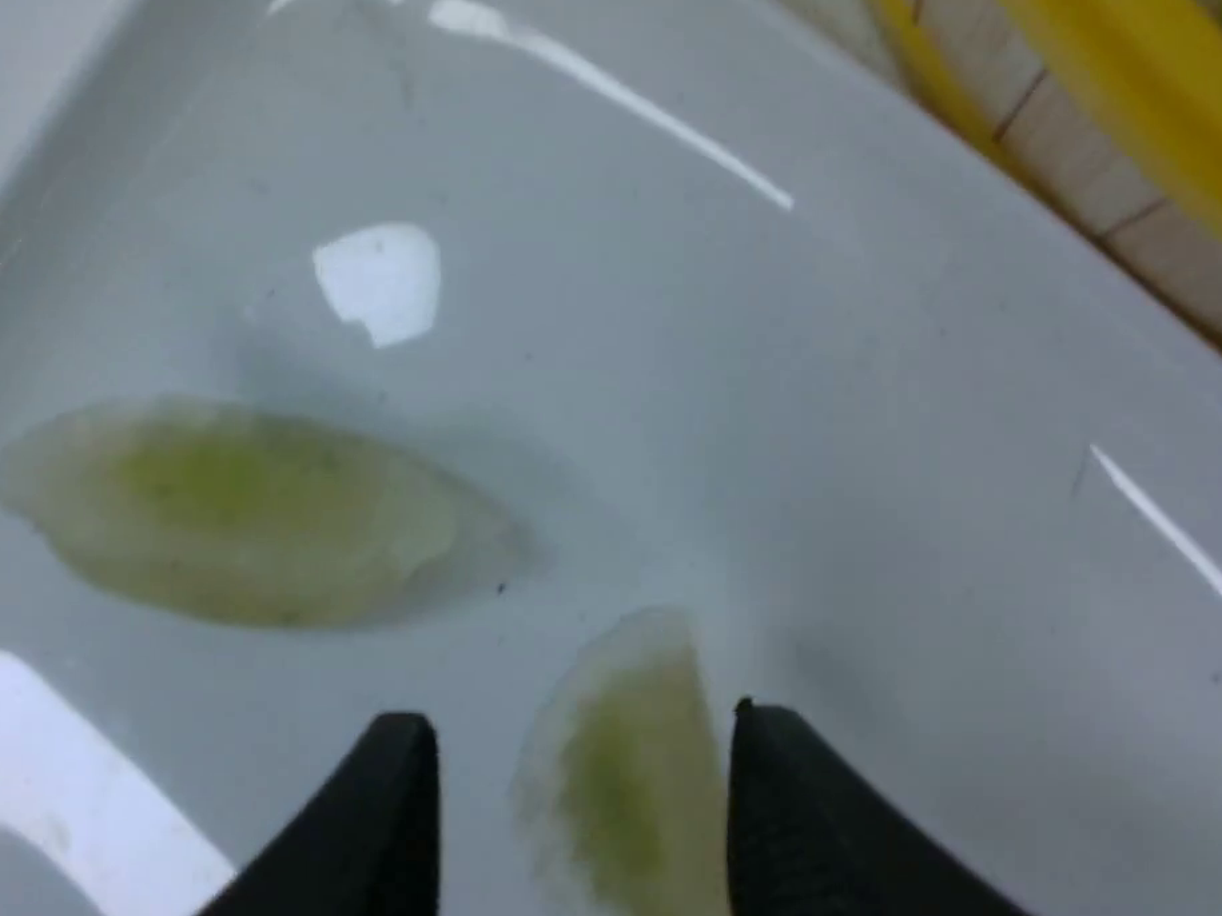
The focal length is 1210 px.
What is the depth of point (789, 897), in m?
0.094
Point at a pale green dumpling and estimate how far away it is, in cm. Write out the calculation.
Pixel: (249, 517)
Opposite edges: (0, 461), (434, 561)
Span in pixels = √((434 − 0)² + (561 − 461)²) = 445 px
True span ≈ 7.8 cm
Depth = focal length × true span ÷ span in pixels = 1210 × 7.8 ÷ 445 = 21.2 cm
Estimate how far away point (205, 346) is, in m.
0.207
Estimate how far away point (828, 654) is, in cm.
18.7
